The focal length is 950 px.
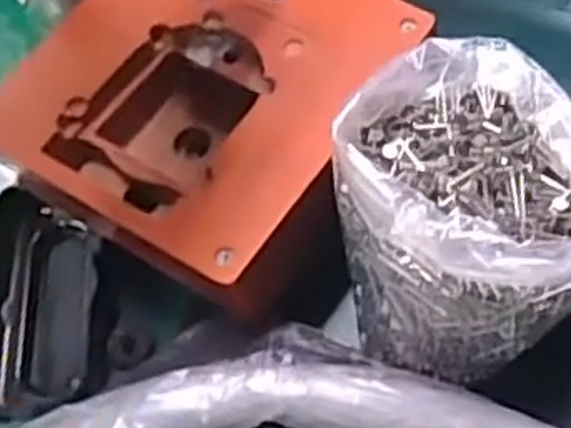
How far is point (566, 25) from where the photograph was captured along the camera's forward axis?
1.627 ft

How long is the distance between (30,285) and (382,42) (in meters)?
0.192

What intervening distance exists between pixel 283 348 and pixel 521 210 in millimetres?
111

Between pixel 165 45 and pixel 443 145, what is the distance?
0.487 ft

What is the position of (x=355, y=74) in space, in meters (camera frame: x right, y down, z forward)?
(0.031, -0.061, 0.412)

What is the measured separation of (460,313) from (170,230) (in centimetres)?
12.2

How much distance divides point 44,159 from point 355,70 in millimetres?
134

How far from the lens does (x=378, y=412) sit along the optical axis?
1.128 feet

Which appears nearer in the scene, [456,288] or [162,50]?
[456,288]

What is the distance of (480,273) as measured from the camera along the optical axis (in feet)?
1.064

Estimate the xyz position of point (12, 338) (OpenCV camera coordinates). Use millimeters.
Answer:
(-118, 55, 450)

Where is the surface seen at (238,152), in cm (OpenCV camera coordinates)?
(-1.8, -2.5, 40.1)

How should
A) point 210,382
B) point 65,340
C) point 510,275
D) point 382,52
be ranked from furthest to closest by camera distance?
point 65,340 > point 382,52 > point 210,382 > point 510,275

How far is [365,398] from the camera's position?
346 millimetres

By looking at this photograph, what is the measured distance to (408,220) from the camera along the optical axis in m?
0.330

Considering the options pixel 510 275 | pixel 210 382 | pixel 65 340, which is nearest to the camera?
pixel 510 275

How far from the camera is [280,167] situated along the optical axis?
39.3 cm

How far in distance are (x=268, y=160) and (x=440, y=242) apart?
3.95 inches

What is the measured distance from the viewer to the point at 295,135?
40.1cm

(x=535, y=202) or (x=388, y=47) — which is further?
(x=388, y=47)

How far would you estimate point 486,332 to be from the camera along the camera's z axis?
34.8cm

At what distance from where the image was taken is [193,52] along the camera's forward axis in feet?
1.466

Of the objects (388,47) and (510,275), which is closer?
(510,275)
